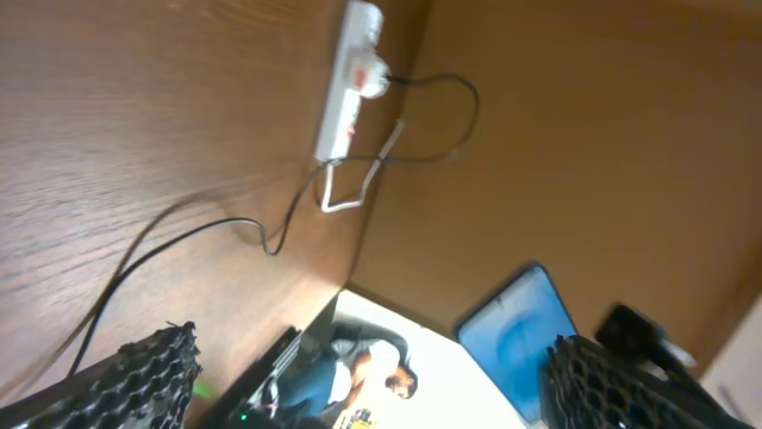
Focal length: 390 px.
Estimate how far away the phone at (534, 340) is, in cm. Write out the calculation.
Physical size ≈ 7.3 cm
Endpoints: (490, 377), (567, 313)
Size in pixels = √((567 - 490)² + (377 - 313)²) = 100 px
Depth = focal length · physical size / size in pixels = 390 · 7.3 / 100 = 28.5 cm
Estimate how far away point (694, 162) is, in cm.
72.7
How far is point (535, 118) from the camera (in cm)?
79.8
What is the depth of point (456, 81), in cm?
83.5
